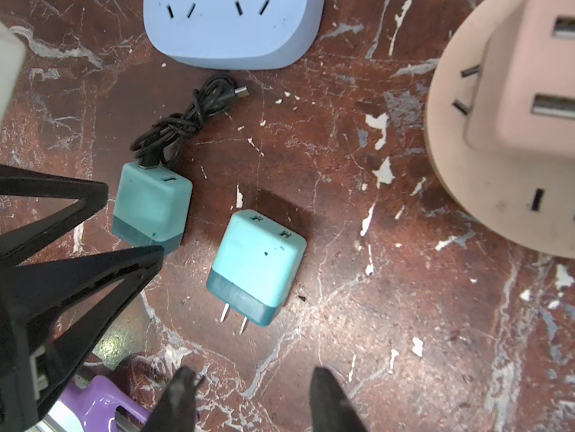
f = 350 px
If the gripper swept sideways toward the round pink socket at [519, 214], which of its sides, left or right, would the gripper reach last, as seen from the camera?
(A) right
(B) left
(A) right

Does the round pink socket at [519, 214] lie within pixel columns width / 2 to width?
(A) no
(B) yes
(B) yes

